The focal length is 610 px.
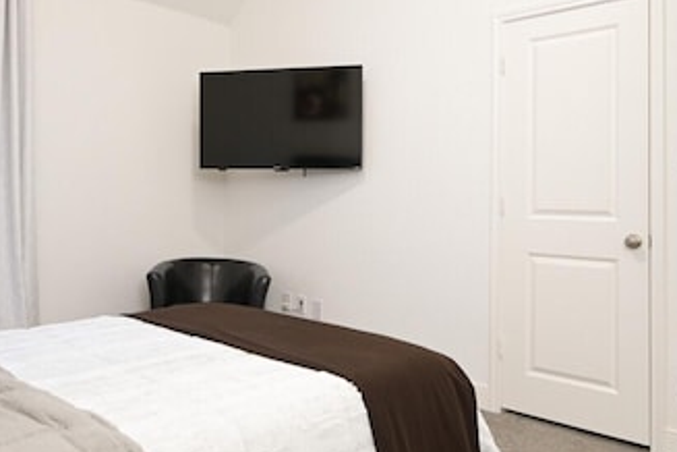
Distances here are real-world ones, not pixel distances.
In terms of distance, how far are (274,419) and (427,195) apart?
2.24 m

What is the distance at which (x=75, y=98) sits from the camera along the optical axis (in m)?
3.87

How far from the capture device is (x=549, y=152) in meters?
3.07

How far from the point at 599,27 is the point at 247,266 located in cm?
256

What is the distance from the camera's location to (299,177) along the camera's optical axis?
4278 millimetres

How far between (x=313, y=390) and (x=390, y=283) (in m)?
2.15

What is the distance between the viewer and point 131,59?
416 cm

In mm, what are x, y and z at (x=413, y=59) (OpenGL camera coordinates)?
(449, 1001, -3609)

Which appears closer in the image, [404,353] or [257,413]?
[257,413]

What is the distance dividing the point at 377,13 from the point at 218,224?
2.04 meters

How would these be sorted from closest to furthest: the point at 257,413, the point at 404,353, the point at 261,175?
the point at 257,413 < the point at 404,353 < the point at 261,175

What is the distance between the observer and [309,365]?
6.13 feet

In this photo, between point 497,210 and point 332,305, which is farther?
point 332,305

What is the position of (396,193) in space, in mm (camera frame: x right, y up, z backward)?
(357, 201, -3728)

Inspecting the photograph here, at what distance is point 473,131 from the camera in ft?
11.0

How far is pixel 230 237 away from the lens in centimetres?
478

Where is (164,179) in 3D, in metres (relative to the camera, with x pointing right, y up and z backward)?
(-1.23, 0.34, -4.40)

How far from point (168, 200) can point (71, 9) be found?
139 cm

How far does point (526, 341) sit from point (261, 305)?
1691 millimetres

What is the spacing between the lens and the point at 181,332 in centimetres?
235

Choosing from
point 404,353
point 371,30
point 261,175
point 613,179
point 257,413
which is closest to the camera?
point 257,413

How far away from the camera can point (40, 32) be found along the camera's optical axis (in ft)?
12.1
